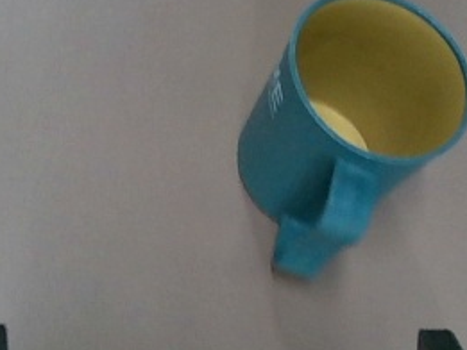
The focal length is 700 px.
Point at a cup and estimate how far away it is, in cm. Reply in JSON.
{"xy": [369, 91], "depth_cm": 34.5}
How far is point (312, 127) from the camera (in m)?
0.27
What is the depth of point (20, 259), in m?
0.29
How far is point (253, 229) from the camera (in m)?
0.33
